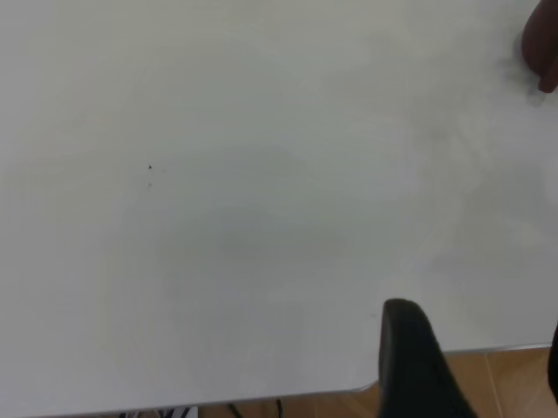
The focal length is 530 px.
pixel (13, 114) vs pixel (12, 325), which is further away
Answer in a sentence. As for pixel (13, 114) and pixel (12, 325), the farther away is pixel (13, 114).
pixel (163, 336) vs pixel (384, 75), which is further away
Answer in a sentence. As for pixel (163, 336) and pixel (384, 75), the farther away is pixel (384, 75).
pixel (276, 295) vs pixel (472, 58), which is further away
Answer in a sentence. As for pixel (276, 295) and pixel (472, 58), the farther away is pixel (472, 58).
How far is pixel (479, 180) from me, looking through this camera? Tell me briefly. The camera depth at pixel (479, 180) is 525 mm.
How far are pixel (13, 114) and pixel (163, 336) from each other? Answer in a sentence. Measured in 3D, the distance from pixel (13, 114) to pixel (163, 336) is 296 mm.
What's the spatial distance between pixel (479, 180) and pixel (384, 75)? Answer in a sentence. The direct distance between pixel (479, 180) and pixel (384, 75) works out to 155 mm.
